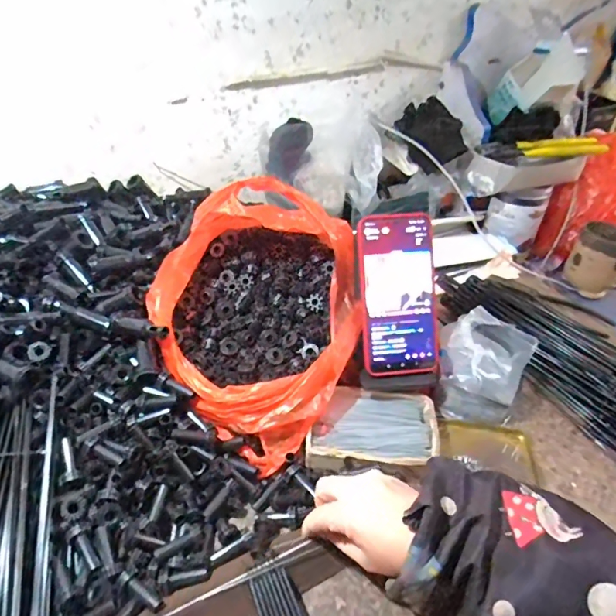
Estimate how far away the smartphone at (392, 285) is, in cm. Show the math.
Opposite edges: (393, 213), (401, 376)
Physical size across the line of sight ≈ 16.8 cm
Size in pixels = √((401 - 393)² + (376 - 213)²) = 163 px
Focal length ≈ 460 px
Depth = focal length × physical size / size in pixels = 460 × 16.8 / 163 = 47.4 cm
